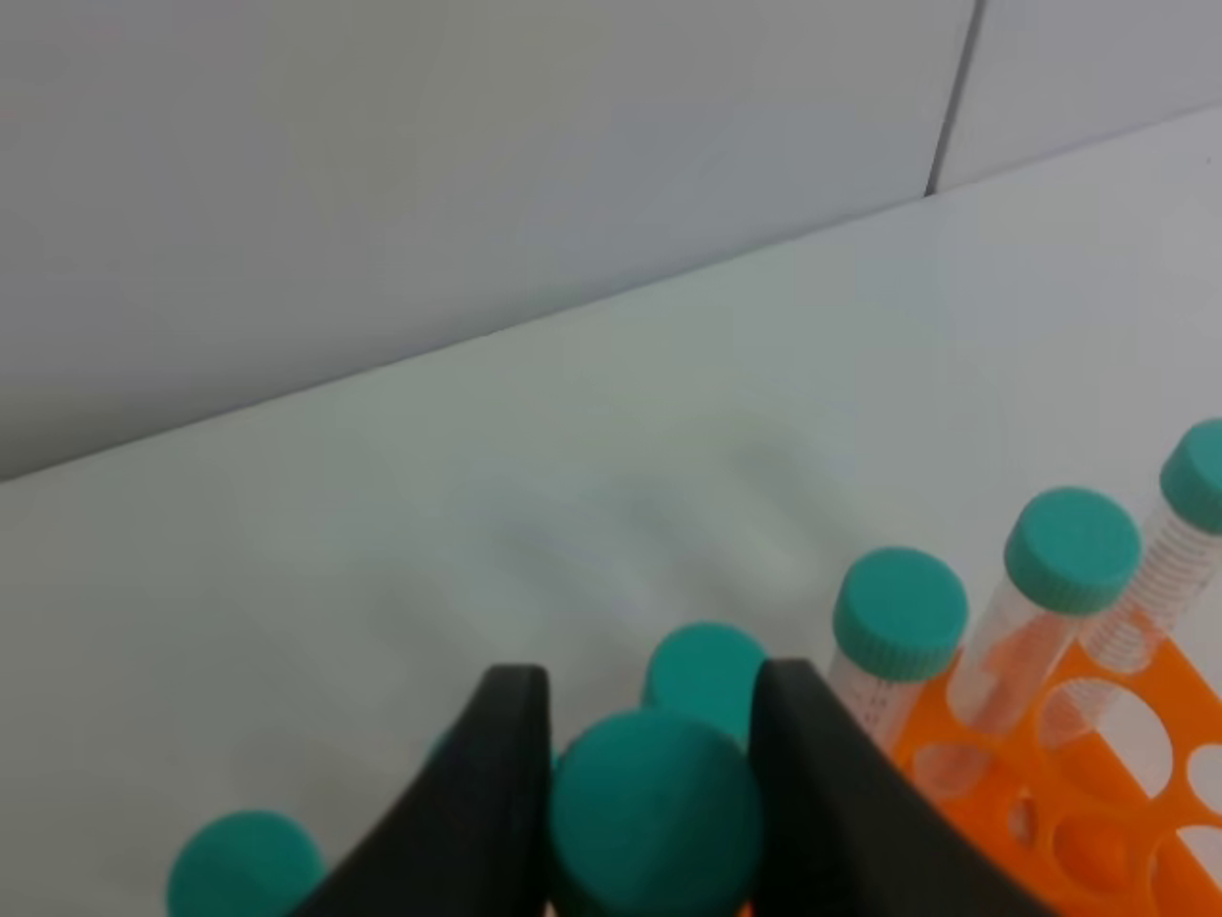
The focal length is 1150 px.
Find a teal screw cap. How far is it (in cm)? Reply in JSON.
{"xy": [902, 602], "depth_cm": 15.9}
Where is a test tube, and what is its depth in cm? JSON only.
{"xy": [1075, 545], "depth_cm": 16.9}
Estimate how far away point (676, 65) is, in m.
0.336
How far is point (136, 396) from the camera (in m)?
0.317
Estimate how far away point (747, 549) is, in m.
0.277
